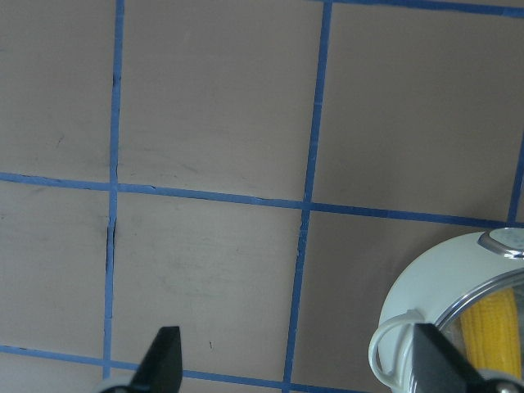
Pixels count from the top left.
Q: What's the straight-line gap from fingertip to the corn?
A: 11.8 inches.
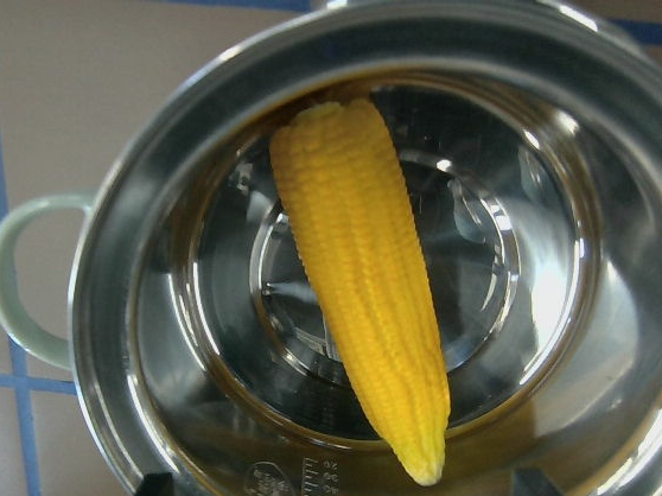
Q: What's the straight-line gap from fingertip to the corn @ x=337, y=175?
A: 4.3 inches.
